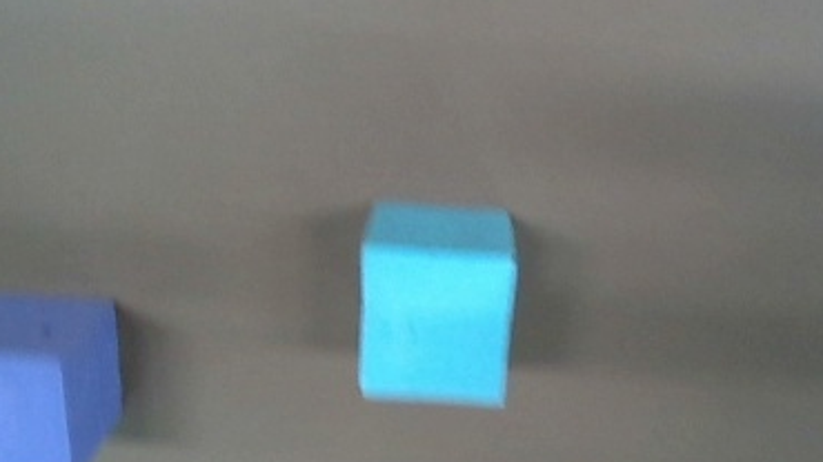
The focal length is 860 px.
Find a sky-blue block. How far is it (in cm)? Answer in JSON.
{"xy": [439, 260], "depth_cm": 32.9}
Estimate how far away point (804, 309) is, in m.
0.40
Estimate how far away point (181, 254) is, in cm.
38.9
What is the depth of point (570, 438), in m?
0.42
